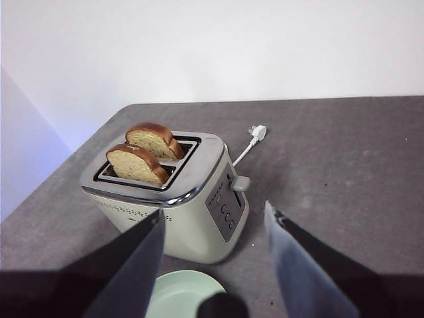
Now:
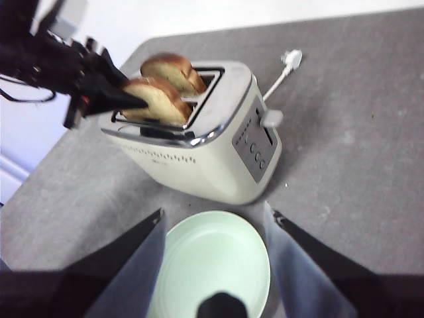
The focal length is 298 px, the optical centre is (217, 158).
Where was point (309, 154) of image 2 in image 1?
hidden
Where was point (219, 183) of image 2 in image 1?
[192, 241]
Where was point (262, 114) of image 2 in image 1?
[232, 179]
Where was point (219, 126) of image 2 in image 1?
[195, 188]
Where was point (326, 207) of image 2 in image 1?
hidden
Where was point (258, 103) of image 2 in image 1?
[229, 169]
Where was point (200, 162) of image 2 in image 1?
[175, 221]
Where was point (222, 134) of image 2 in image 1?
[197, 196]
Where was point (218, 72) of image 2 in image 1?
[195, 142]
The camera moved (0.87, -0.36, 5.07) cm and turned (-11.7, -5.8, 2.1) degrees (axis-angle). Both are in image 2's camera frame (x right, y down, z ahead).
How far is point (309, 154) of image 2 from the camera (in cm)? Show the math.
Same point in image 1: hidden, so can't triangulate
Depth ≈ 49.4 cm
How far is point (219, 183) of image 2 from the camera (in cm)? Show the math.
Same point in image 1: (192, 241)
Lens distortion: small
Without the rotation = (192, 241) rotated by (11.7, 5.8, -2.1) degrees = (225, 178)
Shift in x = 225 - 219 = 6 px, too small to triangulate
Depth ≈ 42.3 cm
